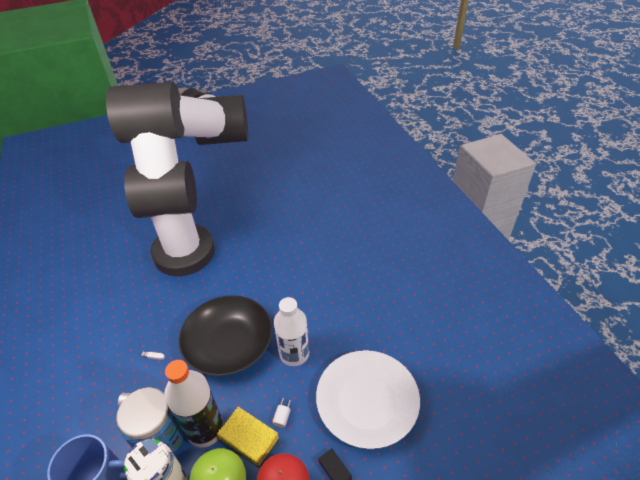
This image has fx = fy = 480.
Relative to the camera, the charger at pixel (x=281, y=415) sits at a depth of 82 cm.
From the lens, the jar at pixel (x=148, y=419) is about 73 cm away.
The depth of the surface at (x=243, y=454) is 78 cm.
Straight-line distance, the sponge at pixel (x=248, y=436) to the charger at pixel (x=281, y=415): 6 cm.
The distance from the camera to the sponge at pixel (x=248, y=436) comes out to 78 cm.
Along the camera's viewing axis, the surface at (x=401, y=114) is 284 cm out.
